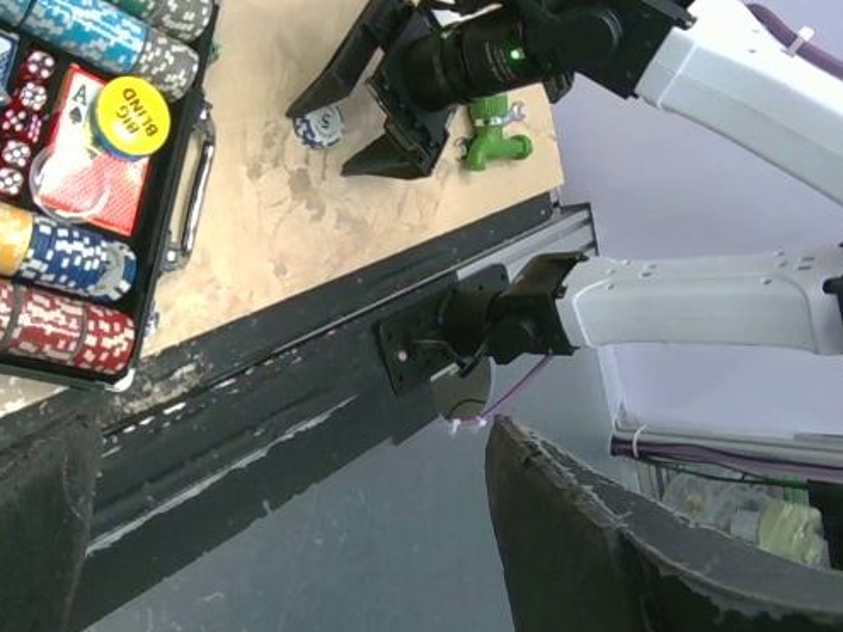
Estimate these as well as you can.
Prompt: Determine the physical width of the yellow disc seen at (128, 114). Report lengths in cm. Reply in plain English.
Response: 4.9 centimetres, roughly.

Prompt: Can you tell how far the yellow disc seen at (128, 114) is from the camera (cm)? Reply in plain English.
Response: The depth is 46.5 centimetres.

